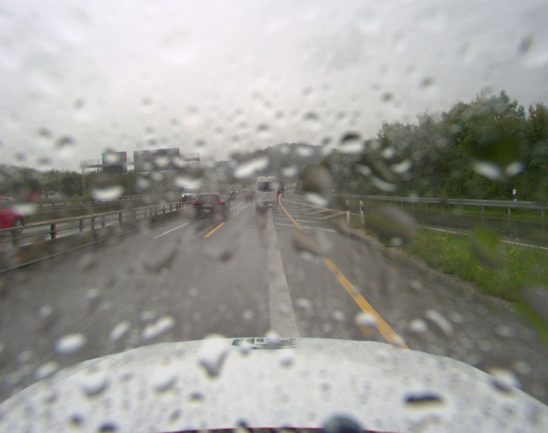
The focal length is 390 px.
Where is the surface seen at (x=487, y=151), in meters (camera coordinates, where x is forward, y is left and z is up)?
(26.08, -13.93, 4.27)

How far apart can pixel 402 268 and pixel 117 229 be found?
9959 mm

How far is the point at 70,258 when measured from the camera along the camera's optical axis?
10.2 meters

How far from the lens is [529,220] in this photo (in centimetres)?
1878

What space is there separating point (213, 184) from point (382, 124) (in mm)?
33174

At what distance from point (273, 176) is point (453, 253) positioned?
24456 mm

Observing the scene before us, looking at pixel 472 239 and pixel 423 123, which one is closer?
pixel 472 239

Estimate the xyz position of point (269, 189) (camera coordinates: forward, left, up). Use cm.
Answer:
(3227, 43, 226)

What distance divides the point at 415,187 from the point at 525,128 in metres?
18.3

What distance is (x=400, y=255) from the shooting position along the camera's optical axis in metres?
9.25

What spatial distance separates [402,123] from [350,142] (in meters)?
13.6

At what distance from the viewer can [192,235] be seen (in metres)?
20.8

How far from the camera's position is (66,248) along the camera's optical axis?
10.1 metres

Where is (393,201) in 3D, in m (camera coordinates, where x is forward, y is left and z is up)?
(33.66, -10.03, 1.30)

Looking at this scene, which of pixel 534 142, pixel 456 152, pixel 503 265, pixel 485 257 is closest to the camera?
pixel 503 265

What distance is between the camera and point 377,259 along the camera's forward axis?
8577 mm

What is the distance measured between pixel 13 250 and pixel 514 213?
21.2m

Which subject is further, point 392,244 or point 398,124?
point 398,124

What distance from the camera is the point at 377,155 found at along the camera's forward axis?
45.4 metres

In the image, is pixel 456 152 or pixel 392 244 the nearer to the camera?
pixel 392 244

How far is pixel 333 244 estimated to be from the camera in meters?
11.1

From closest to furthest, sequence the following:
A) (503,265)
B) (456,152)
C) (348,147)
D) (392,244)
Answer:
1. (503,265)
2. (392,244)
3. (456,152)
4. (348,147)

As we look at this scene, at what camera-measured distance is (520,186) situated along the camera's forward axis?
2415 centimetres
